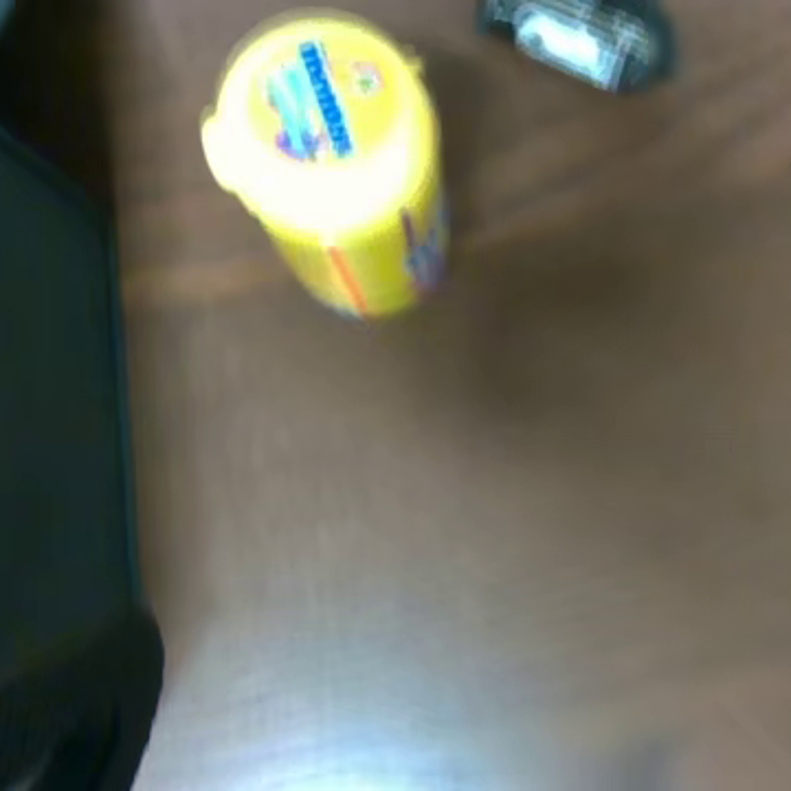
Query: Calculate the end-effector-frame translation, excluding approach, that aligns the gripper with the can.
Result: left: 4 cm, up: 6 cm
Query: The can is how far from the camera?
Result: 17 cm
